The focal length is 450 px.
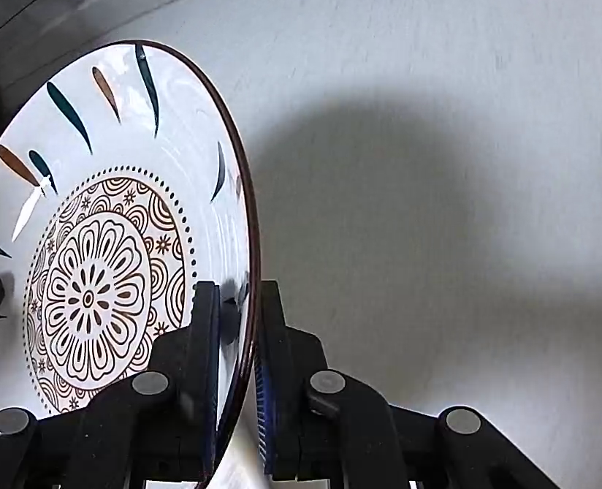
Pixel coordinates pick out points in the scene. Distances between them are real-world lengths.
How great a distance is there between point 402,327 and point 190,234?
0.356ft

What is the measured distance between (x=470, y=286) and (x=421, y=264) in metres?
0.03

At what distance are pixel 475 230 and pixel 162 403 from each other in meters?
0.16

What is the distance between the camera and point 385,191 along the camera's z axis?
22.3 centimetres

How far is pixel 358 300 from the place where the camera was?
21.5 centimetres

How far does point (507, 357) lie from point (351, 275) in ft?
0.28

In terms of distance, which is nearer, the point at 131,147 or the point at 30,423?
the point at 30,423

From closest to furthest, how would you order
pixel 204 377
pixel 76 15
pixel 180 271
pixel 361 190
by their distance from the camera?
pixel 204 377 < pixel 180 271 < pixel 361 190 < pixel 76 15

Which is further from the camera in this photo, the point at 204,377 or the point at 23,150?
the point at 23,150

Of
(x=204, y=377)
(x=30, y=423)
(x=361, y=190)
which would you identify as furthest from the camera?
(x=361, y=190)

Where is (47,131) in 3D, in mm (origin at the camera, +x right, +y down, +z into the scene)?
(-118, -51, 180)

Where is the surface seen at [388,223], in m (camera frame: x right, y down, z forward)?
(0.043, -0.010, 0.218)

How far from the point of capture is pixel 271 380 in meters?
0.09

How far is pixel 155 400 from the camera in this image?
0.249ft

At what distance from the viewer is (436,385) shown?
187 millimetres

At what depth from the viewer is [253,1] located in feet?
1.01

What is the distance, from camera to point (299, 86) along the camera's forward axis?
26.4 cm

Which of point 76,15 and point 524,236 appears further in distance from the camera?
point 76,15

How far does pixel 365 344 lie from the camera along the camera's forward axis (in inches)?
8.17

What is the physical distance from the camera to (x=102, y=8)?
0.39m

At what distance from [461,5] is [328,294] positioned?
0.18 metres

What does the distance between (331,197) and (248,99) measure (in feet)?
0.31

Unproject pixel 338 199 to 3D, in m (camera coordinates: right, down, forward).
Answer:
(0.020, -0.023, 0.233)
